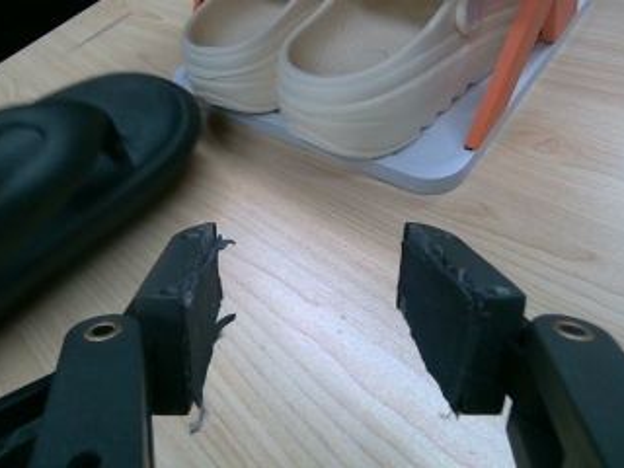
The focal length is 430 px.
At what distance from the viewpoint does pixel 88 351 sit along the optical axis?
6.1 cm

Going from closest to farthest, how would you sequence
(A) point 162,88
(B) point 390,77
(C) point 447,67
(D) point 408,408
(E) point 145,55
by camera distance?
(D) point 408,408 < (B) point 390,77 < (C) point 447,67 < (A) point 162,88 < (E) point 145,55

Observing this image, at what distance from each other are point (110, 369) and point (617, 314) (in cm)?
20.5

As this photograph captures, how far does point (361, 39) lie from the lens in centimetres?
26.2

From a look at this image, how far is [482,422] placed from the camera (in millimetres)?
172

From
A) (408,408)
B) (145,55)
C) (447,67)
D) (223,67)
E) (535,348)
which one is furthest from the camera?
(145,55)

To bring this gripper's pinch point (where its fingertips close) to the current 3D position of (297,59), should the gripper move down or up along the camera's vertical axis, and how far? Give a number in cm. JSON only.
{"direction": "up", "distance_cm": 10.5}

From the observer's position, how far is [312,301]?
8.38 inches

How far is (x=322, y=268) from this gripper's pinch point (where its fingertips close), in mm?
111

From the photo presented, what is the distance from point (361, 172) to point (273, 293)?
3.64 inches

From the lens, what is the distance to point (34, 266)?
213 millimetres

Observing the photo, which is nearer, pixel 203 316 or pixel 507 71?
pixel 203 316

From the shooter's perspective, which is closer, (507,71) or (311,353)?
(311,353)

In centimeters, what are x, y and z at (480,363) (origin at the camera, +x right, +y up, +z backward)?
(2.9, -2.3, -7.6)

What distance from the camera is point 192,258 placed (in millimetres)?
84

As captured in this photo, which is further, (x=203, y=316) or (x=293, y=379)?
(x=293, y=379)

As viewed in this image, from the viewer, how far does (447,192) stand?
0.24 metres

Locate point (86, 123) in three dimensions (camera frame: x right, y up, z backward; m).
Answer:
(-0.120, 0.059, -0.216)

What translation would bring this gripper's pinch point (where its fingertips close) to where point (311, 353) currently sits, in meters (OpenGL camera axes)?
(0.000, -0.049, -0.084)

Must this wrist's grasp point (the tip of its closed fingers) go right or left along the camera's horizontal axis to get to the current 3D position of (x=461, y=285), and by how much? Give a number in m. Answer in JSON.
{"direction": "right", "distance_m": 0.027}

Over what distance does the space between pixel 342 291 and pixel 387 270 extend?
0.083 feet

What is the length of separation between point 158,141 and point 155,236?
0.06 meters

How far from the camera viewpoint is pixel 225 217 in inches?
9.99

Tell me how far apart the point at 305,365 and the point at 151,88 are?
8.19 inches

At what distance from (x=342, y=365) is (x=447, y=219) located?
0.314 ft

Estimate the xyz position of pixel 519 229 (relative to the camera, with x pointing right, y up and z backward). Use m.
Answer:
(0.103, 0.002, -0.220)

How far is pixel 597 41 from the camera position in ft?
0.96
